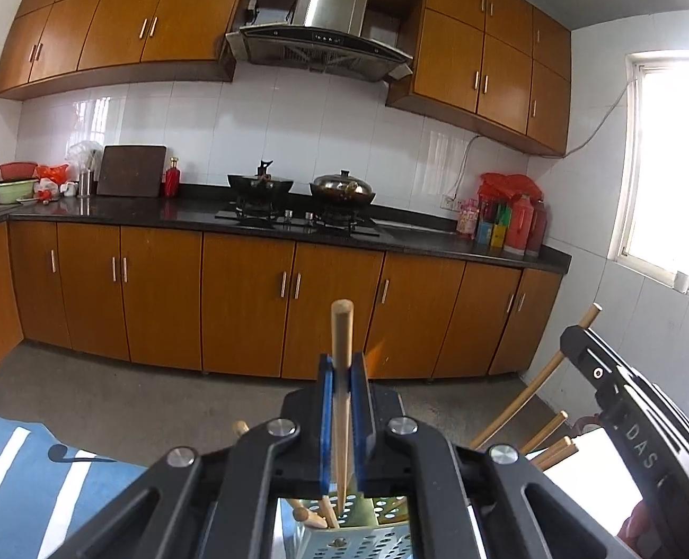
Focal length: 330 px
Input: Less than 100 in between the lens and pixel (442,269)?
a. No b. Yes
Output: b
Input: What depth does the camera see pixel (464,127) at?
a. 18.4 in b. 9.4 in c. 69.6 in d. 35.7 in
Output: c
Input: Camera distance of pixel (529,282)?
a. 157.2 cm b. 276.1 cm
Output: a
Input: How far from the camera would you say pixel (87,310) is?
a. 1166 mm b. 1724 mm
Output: a
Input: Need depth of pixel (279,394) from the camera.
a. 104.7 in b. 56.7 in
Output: b
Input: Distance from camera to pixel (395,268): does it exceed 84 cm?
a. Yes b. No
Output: a
